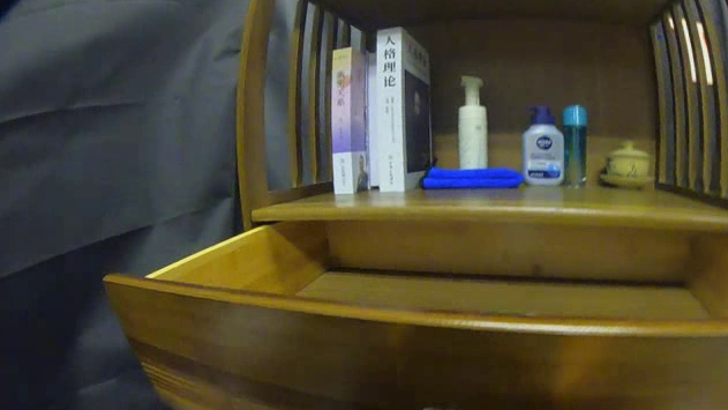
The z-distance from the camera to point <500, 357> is 12 centimetres.
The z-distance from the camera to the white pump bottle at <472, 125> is 54 centimetres.
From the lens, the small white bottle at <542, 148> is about 50 centimetres away.
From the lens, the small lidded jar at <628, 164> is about 45 centimetres away.
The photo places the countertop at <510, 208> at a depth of 30 centimetres.
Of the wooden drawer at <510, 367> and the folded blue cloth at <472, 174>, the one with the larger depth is the folded blue cloth.
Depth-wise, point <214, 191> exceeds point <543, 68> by 37 centimetres.
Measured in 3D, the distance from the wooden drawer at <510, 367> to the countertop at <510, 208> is 21 centimetres.
